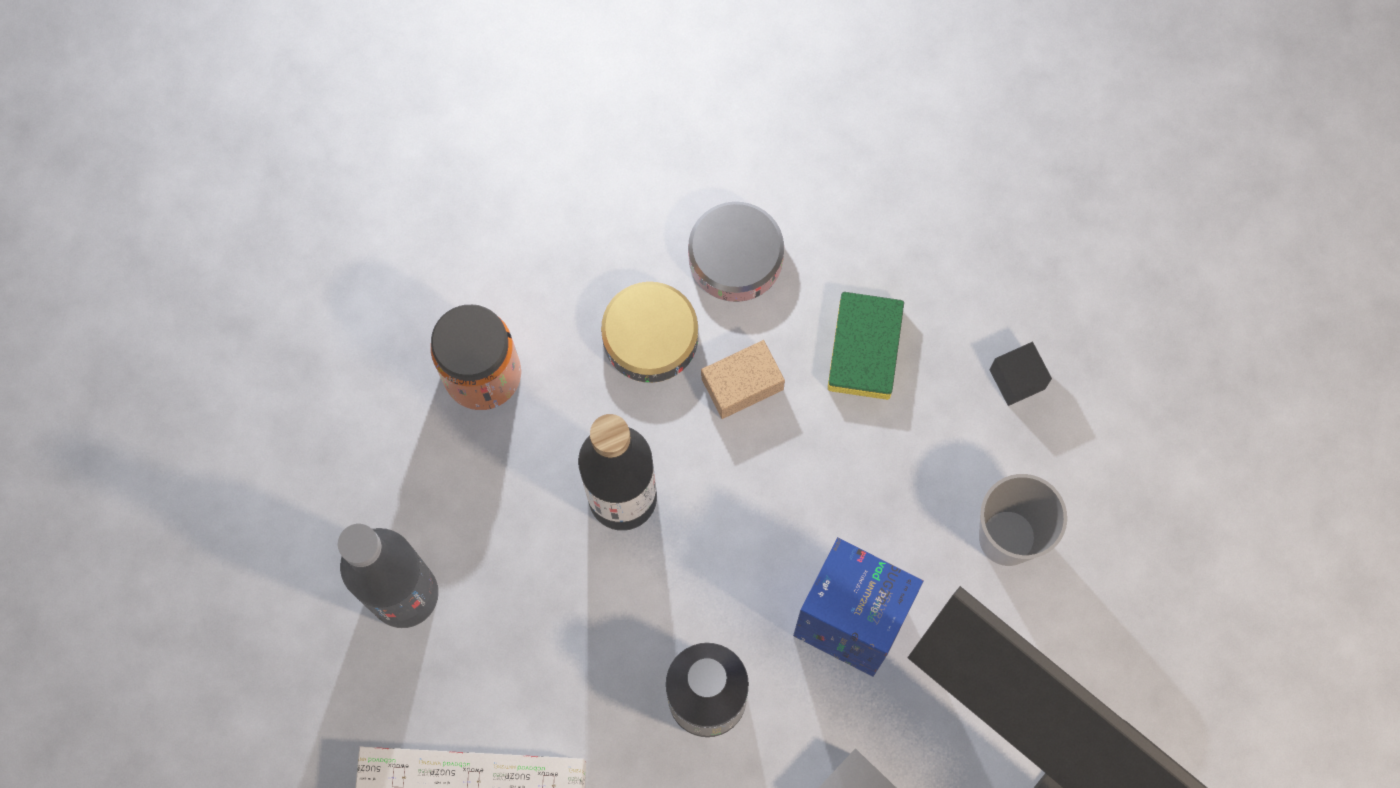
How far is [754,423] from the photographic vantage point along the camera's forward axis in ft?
5.74

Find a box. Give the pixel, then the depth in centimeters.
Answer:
(742, 379), 172.6 centimeters

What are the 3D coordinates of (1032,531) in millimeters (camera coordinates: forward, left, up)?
(1720, -287, -119)

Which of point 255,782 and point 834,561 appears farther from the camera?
point 255,782

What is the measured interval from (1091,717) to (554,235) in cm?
71.4

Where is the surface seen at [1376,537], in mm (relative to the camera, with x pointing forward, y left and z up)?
(1721, -584, -124)

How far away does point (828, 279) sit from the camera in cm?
178.5

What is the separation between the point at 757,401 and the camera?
5.745 feet

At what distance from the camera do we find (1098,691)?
5.540 feet

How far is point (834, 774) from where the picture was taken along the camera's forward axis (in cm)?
162.1

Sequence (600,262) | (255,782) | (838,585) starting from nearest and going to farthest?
(838,585) < (255,782) < (600,262)

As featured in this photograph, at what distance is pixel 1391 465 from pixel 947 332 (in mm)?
402

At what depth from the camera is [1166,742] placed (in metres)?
1.68

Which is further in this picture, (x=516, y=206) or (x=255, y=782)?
(x=516, y=206)

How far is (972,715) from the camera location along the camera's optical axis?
5.524ft

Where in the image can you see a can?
(650, 332)

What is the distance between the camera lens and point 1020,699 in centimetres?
143.4

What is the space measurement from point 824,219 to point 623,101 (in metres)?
0.22

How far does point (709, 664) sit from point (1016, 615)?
303 mm
